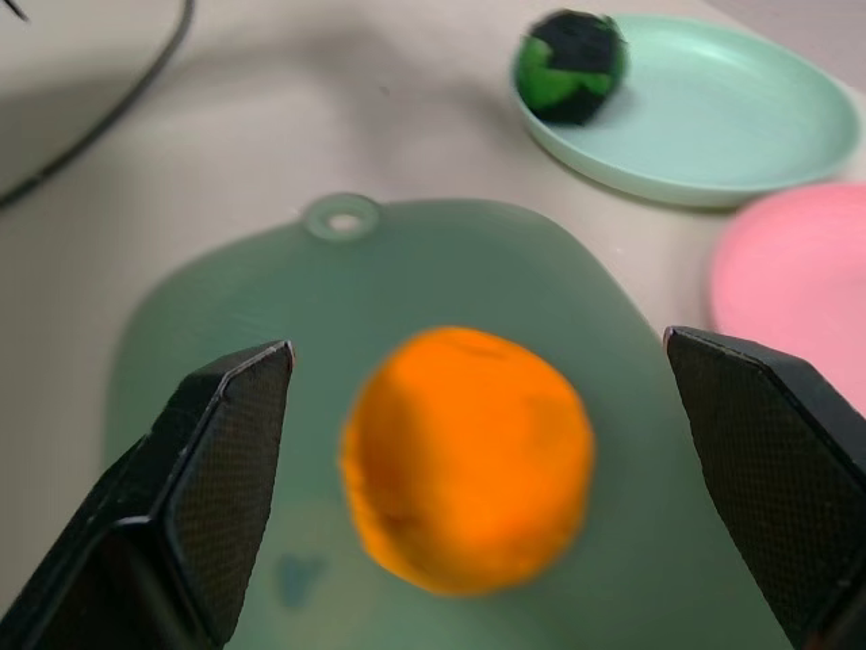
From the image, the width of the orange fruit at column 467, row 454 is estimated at 7.1 centimeters.
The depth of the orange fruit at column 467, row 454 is 13.0 centimeters.
